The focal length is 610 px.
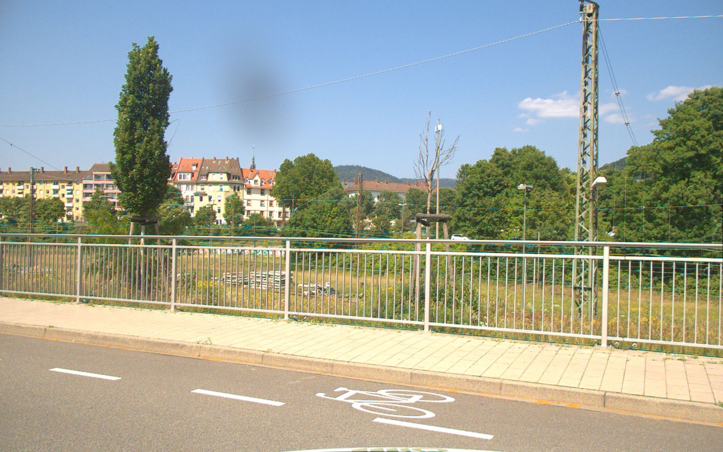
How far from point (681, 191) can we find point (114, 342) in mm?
78637

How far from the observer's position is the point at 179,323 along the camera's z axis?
384 inches

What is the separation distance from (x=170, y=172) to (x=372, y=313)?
666cm

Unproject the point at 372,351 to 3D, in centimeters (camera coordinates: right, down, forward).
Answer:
(6, 156, 770)

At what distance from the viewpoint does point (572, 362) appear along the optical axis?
695 centimetres

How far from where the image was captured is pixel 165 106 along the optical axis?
1410 cm

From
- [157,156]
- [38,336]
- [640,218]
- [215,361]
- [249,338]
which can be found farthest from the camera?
[640,218]

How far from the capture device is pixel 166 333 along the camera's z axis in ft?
29.1

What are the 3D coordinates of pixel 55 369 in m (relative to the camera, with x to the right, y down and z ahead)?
(-3.64, 1.64, 7.10)

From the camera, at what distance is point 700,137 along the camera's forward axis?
76151 millimetres

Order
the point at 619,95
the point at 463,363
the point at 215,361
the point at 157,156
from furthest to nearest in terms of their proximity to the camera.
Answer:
1. the point at 619,95
2. the point at 157,156
3. the point at 215,361
4. the point at 463,363

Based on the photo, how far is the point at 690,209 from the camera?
257 ft

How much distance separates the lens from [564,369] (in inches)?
263

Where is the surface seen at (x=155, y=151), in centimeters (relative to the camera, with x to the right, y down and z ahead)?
(-477, -152, 1366)

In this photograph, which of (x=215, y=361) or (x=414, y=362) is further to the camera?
(x=215, y=361)

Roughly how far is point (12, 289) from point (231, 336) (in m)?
7.18

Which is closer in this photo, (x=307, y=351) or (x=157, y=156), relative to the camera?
(x=307, y=351)

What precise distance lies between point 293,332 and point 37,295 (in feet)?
22.4

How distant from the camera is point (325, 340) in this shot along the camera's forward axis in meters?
8.30

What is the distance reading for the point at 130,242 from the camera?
1385cm

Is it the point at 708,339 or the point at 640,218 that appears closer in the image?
the point at 708,339

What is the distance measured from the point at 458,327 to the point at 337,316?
1.96 m

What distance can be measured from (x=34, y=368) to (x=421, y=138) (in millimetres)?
6955
